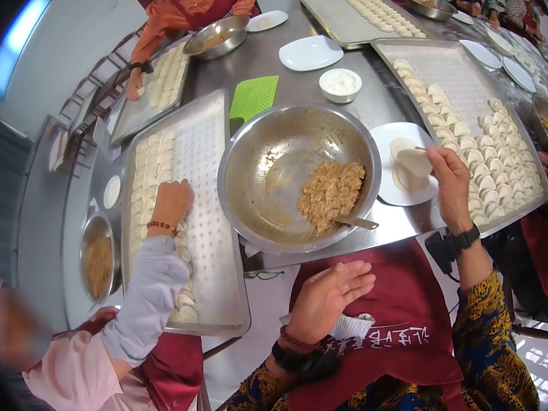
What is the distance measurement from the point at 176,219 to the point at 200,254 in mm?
104

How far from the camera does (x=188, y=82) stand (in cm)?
69.7

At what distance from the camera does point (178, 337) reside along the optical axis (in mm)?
508

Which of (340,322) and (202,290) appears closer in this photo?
(340,322)

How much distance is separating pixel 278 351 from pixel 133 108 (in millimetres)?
1023

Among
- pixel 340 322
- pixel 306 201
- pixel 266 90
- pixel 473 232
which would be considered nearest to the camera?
pixel 473 232

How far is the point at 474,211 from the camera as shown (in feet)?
0.980

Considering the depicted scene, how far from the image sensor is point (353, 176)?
0.357 meters

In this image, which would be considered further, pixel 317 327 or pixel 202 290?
pixel 202 290

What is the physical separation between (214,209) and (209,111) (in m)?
0.290

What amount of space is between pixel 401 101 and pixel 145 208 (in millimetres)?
759

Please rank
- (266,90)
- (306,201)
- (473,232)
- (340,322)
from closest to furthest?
(473,232), (340,322), (306,201), (266,90)

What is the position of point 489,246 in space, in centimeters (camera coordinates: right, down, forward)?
(69.5, 13.4, 43.2)

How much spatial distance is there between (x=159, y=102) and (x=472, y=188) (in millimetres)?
988

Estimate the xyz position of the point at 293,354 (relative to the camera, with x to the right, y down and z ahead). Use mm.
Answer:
(24, 213, 257)

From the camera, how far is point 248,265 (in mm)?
466

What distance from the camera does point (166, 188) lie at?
0.414m

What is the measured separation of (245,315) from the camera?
0.345 meters

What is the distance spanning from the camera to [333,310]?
0.297m

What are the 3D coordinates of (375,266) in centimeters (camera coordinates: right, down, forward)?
(22.7, 13.6, 43.6)

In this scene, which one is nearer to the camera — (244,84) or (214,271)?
(214,271)

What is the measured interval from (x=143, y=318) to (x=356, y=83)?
62.1 cm

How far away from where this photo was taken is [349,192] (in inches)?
14.22
